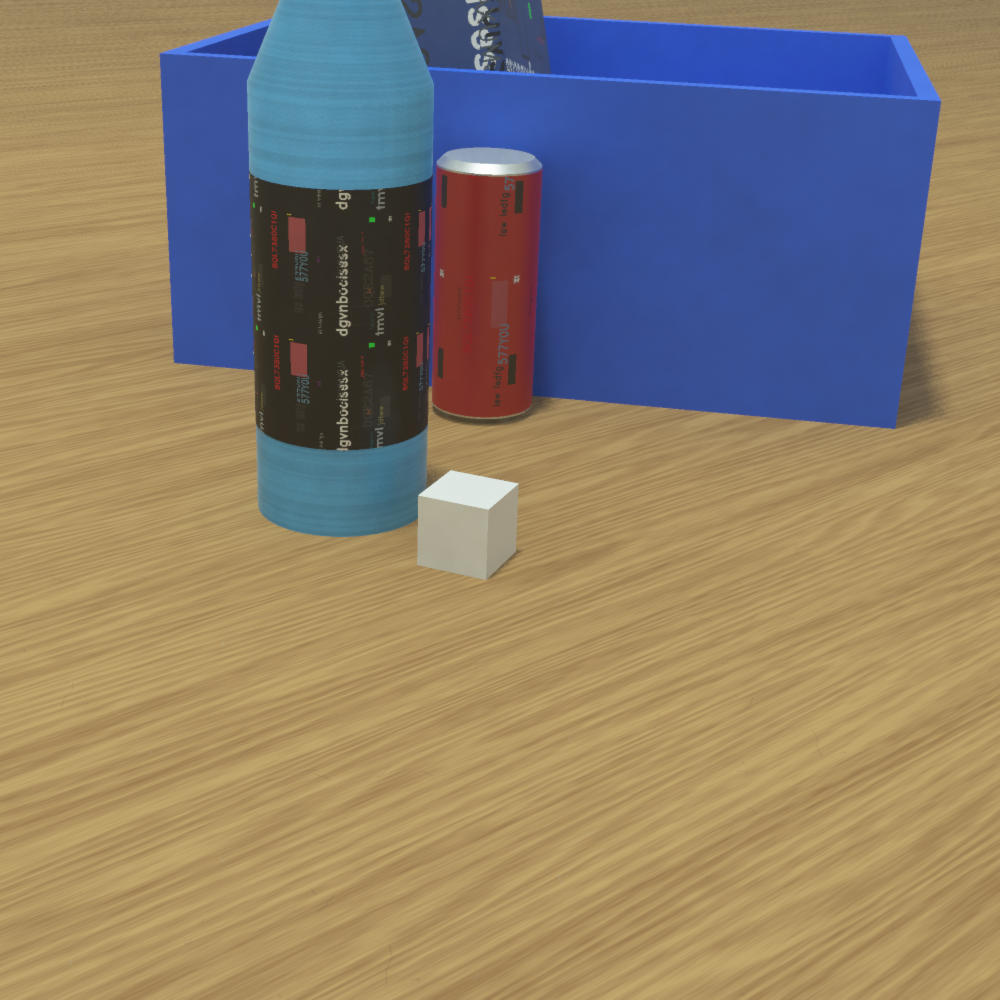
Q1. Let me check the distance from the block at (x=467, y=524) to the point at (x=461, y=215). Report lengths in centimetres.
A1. 20.2

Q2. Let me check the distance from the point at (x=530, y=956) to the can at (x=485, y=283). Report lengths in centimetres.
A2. 42.6

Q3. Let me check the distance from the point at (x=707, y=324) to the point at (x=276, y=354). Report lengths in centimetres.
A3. 26.8

